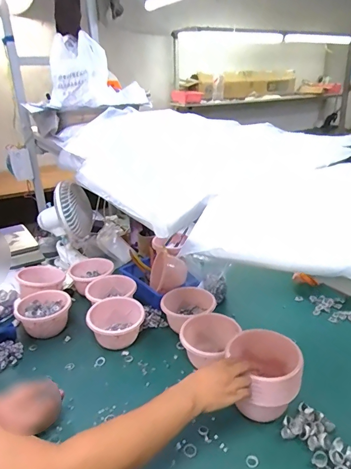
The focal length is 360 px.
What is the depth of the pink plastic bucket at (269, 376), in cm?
75.1
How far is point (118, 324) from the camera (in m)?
0.934
